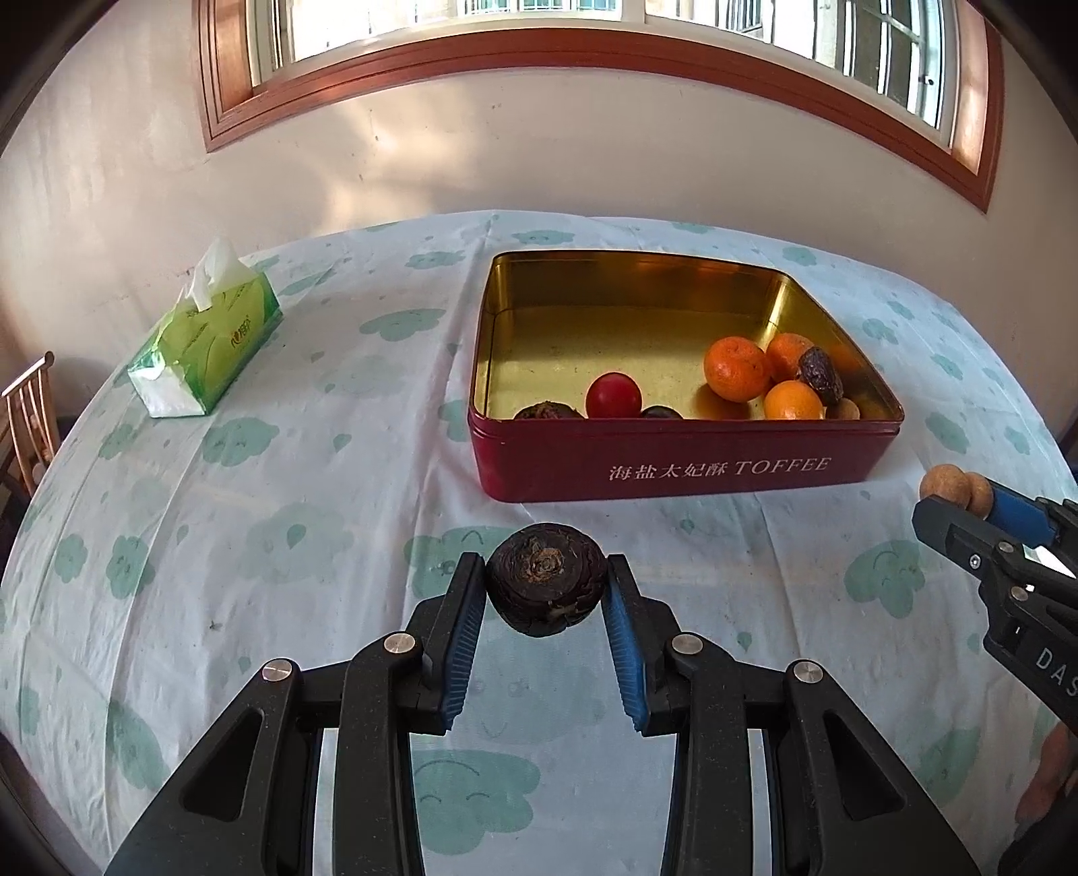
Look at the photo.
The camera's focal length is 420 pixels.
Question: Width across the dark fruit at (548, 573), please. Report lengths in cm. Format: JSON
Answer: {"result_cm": 3.4}

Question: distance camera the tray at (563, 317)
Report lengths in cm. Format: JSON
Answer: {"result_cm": 29.8}

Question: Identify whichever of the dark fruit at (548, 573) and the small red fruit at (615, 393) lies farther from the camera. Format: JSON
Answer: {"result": "small red fruit"}

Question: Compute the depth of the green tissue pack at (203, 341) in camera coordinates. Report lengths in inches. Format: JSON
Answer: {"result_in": 8.9}

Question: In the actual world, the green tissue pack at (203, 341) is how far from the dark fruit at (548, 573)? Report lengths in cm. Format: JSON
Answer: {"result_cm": 30.5}

